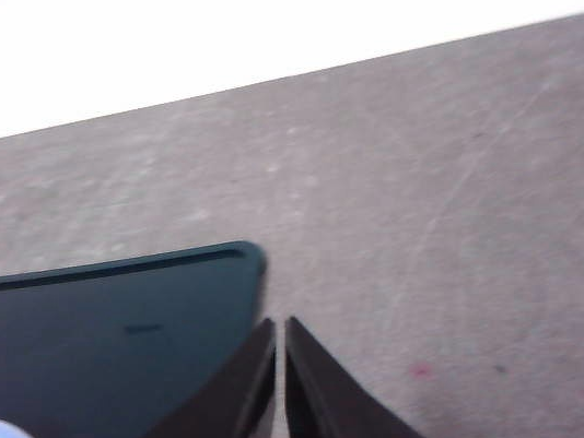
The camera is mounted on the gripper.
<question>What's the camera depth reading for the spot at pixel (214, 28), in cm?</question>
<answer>65.5</answer>
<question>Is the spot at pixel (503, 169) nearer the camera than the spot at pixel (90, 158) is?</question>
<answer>Yes.</answer>
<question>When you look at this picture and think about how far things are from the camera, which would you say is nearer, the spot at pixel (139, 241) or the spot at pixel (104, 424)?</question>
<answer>spot at pixel (104, 424)</answer>
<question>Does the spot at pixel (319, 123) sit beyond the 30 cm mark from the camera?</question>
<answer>Yes.</answer>
